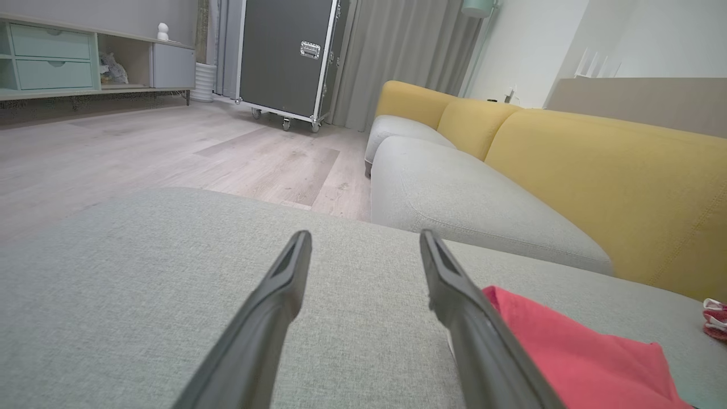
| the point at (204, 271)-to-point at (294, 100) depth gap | 85 inches |
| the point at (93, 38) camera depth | 57 inches |
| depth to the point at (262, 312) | 3 inches |
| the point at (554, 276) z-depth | 16 inches |
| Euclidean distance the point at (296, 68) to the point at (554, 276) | 97 inches |
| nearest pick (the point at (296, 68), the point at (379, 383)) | The point at (379, 383) |
